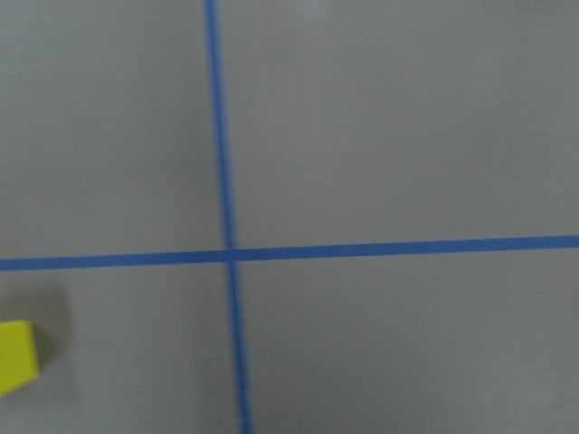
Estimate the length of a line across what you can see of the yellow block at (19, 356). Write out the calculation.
Physical size ≈ 5.2 cm
Opposite edges: (19, 321), (19, 387)
Size in pixels = 387 − 321 = 66 px
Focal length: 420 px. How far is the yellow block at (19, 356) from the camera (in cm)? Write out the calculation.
Depth = focal length × physical size / size in pixels = 420 × 5.2 / 66 = 33.1 cm
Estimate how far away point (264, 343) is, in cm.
35.3
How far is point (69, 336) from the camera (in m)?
0.363
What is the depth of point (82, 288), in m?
0.363
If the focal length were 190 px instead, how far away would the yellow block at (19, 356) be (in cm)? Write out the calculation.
Depth = focal length × physical size / size in pixels = 190 × 5.2 / 66 = 15.0 cm
